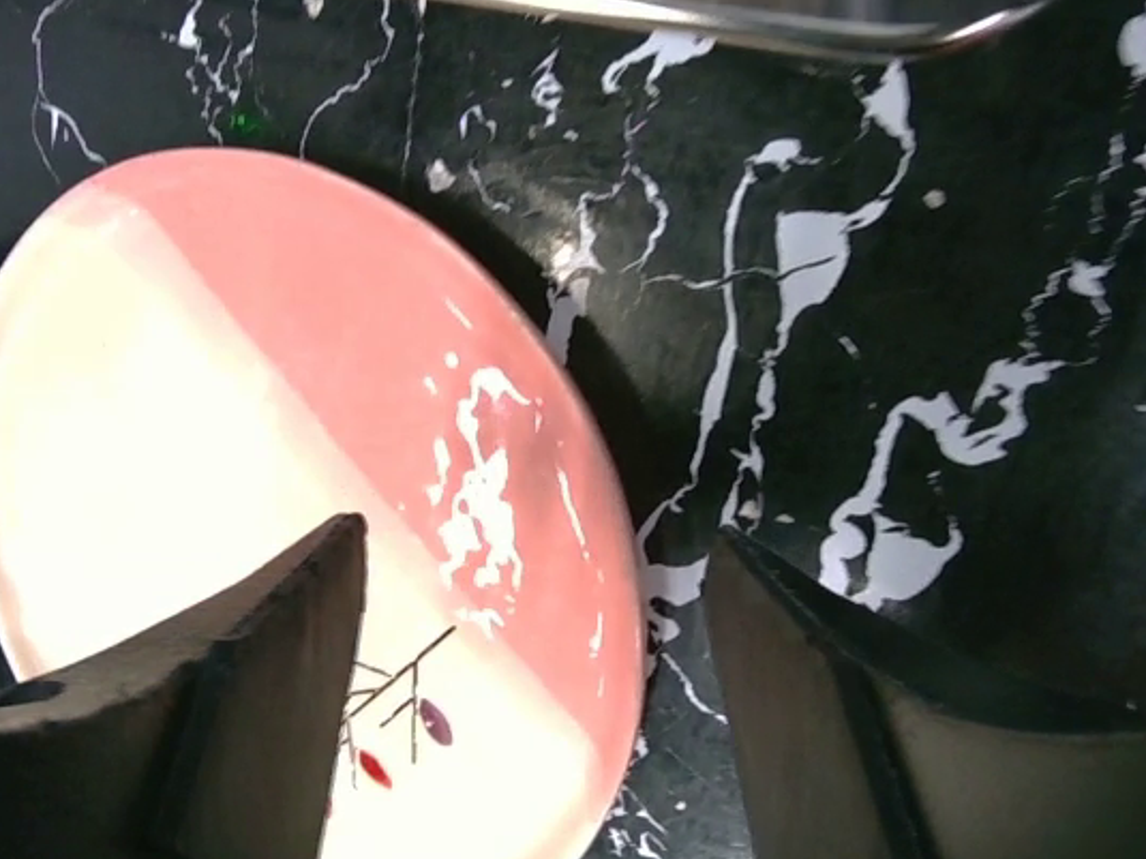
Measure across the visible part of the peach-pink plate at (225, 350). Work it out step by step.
Actual size ≈ 20.1 cm
Edges: (7, 261), (616, 794)
Size in the image = √((616 - 7)² + (794 - 261)²) = 809 px
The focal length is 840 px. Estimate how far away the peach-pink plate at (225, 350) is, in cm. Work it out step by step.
Distance = focal length × actual size / size in the image = 840 × 20.1 / 809 = 20.9 cm
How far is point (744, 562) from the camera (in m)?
0.120
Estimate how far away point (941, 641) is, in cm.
16.2
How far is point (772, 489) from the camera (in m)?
0.169
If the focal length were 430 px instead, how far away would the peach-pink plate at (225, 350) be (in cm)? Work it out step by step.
Distance = focal length × actual size / size in the image = 430 × 20.1 / 809 = 10.7 cm
